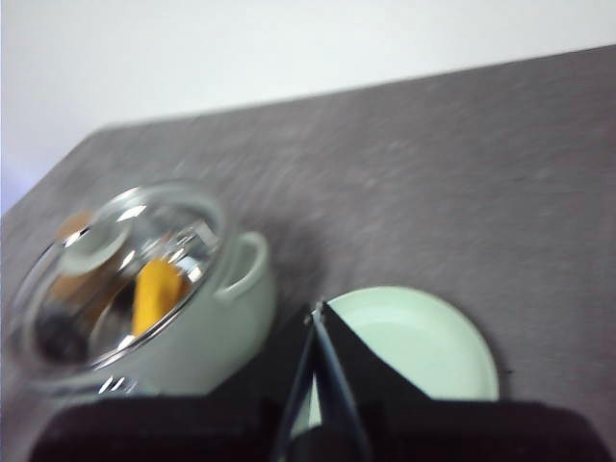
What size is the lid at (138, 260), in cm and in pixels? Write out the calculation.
True size: about 22.0 cm
Edges: (13, 337), (220, 211)
Apparent size = sqrt((220 - 13)^2 + (337 - 211)^2) = 242 px
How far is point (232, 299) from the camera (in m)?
0.38
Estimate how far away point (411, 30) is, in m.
0.71
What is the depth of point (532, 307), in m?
0.40
